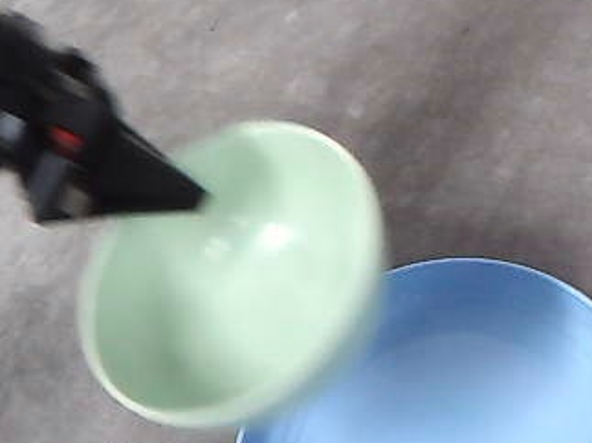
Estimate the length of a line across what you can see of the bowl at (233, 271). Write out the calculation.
Physical size ≈ 14.3 cm
Edge pixels: (121, 402), (351, 156)
Size in pixels = √((351 - 121)² + (402 - 156)²) = 337 px
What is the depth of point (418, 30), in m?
0.578
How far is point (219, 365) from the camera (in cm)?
38.4
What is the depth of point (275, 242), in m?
0.400
